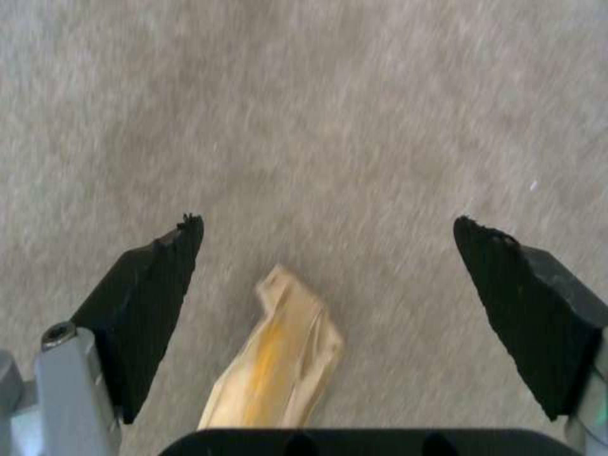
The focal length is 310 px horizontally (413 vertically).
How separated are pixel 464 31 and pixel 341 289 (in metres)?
0.271

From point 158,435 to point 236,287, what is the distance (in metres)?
0.112

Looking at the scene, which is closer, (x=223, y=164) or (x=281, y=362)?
(x=281, y=362)

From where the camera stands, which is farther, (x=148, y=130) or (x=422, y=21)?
(x=422, y=21)

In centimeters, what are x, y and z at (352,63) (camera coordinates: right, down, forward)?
(4.9, -13.2, 32.4)

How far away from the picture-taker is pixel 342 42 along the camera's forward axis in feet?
1.063

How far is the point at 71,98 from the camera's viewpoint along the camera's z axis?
267 millimetres

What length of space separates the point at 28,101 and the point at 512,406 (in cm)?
51.1

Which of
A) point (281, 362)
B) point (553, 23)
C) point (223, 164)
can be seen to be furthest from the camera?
point (553, 23)

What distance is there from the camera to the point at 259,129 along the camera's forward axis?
0.298 m

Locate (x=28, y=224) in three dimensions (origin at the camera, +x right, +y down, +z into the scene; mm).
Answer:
(-231, -3, 252)

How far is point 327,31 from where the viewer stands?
322 mm

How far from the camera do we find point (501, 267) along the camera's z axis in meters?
0.097

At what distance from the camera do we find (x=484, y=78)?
35.6 centimetres

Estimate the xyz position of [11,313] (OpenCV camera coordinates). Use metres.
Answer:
(-0.237, 0.051, 0.244)

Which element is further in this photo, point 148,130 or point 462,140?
point 462,140

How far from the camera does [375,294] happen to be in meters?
0.305

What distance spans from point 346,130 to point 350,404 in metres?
0.202

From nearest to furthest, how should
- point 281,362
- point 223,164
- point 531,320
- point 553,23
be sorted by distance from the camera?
point 531,320, point 281,362, point 223,164, point 553,23

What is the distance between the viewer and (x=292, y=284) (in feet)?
0.800

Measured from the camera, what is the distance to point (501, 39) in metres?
0.366

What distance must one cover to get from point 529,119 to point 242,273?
1.174 feet

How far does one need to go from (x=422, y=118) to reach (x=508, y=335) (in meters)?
0.274
